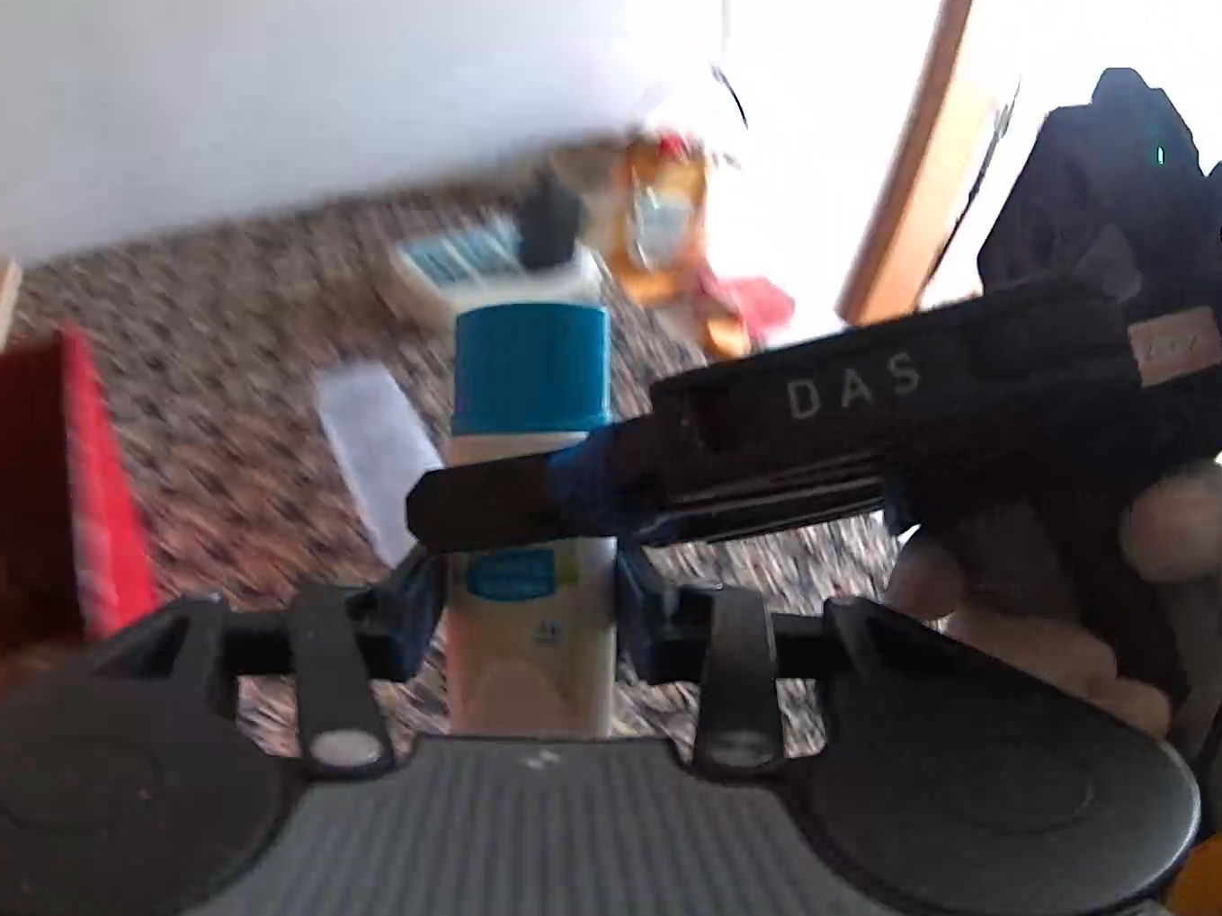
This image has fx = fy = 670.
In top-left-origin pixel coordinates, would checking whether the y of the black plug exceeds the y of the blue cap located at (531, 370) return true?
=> no
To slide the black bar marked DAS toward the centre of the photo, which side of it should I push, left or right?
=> right
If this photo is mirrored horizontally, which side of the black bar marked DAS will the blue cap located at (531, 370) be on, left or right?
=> right
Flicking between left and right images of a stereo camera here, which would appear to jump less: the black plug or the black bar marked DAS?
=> the black plug
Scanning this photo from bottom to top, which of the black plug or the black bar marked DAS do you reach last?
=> the black plug
